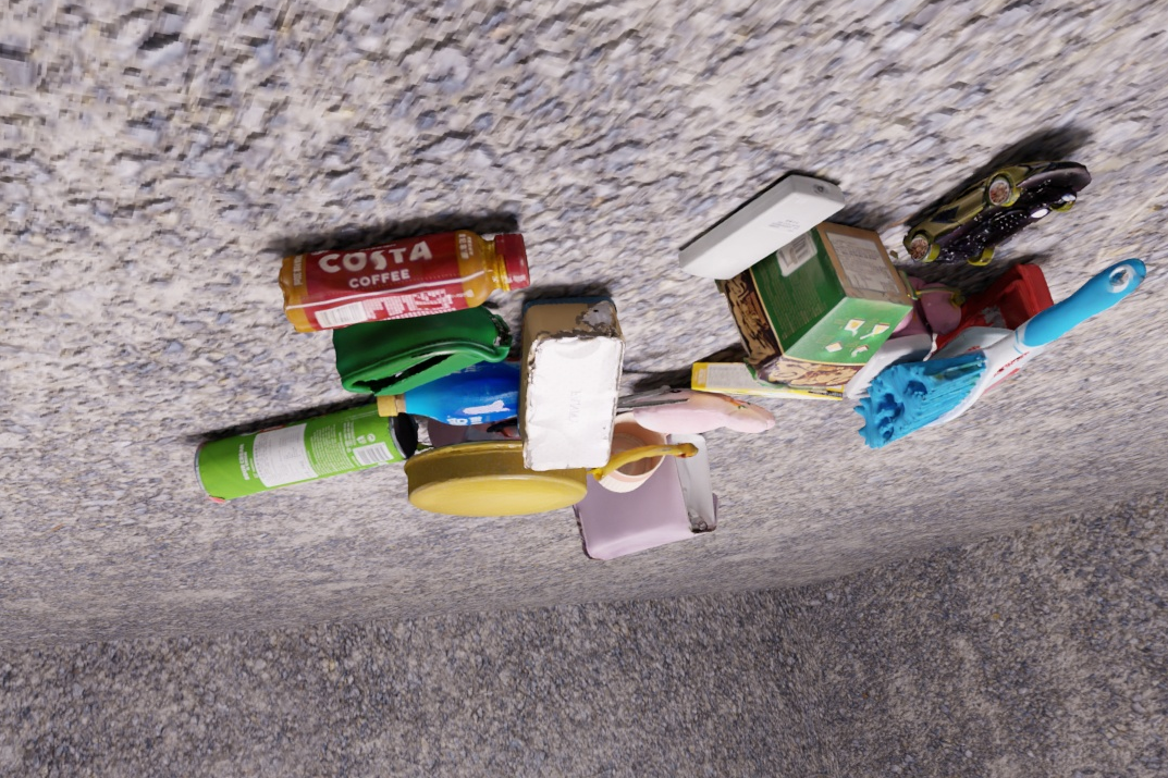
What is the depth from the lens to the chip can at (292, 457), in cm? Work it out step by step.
Edges: (197, 474), (416, 425)
Physical size across the view ≈ 24.1 cm
Size in the image = √((416 − 197)² + (474 − 425)²) = 224 px
Focal length ≈ 1000 px
Depth = focal length × physical size ÷ size in the image = 1000 × 24.1 ÷ 224 = 107.6 cm
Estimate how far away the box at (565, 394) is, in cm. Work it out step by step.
Edges: (570, 297), (570, 468)
Physical size across the view ≈ 15.5 cm
Size in the image = 468 − 297 = 171 px
Depth = focal length × physical size ÷ size in the image = 1000 × 15.5 ÷ 171 = 90.6 cm
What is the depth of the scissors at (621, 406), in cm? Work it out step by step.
Edges: (489, 431), (691, 389)
Physical size across the view ≈ 21.7 cm
Size in the image = √((691 − 489)² + (431 − 389)²) = 206 px
Depth = focal length × physical size ÷ size in the image = 1000 × 21.7 ÷ 206 = 105.3 cm
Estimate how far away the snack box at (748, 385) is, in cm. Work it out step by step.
Edges: (691, 383), (840, 393)
Physical size across the view ≈ 15.9 cm
Size in the image = √((840 − 691)² + (393 − 383)²) = 149 px
Depth = focal length × physical size ÷ size in the image = 1000 × 15.9 ÷ 149 = 106.7 cm
